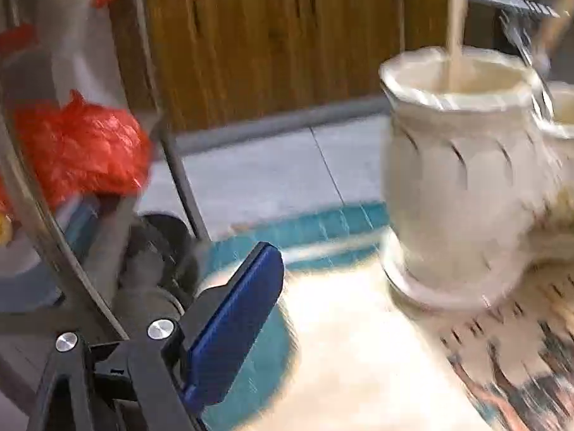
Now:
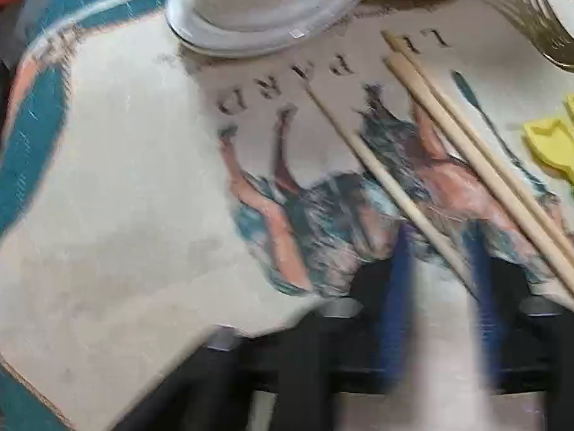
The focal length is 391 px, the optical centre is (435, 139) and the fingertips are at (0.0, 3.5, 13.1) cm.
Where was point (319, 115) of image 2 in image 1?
[516, 343]
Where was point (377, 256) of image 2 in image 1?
[571, 415]
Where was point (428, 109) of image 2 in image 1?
out of view
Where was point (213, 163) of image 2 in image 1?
[452, 379]
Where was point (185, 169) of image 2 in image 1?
[430, 383]
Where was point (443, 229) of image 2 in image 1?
out of view
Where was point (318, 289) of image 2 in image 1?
out of view
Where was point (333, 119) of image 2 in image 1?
[526, 345]
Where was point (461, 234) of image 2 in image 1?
out of view
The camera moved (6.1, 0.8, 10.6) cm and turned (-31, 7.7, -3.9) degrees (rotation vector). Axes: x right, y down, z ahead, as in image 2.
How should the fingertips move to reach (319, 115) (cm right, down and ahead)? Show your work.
Same point in image 1: (516, 343)
Lens distortion: too large to triangulate
Depth ≈ 15.5 cm
Right of the camera = (x − centre x) × depth ÷ focal length = (319 − 435) × 15.5 ÷ 391 = -4.6 cm
Down from the camera = (y − centre y) × depth ÷ focal length = (115 − 139) × 15.5 ÷ 391 = -1.0 cm
From the fingertips = (right, down, depth) − fingertips = (-4.6, -1.0, 15.5) − (0.0, 3.5, 13.1) = (-4.6, -4.5, 2.4) cm
Would the fingertips close on that exact spot? no
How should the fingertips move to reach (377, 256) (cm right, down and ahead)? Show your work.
Same point in image 1: (571, 415)
Lens distortion: too large to triangulate
Depth ≈ 12.7 cm
Right of the camera ≈ -2.0 cm
Down from the camera ≈ 4.0 cm
From the fingertips = (right, down, depth) − fingertips = (-2.0, 4.0, 12.7) − (0.0, 3.5, 13.1) = (-2.0, 0.5, -0.4) cm
Would the fingertips close on that exact spot? yes
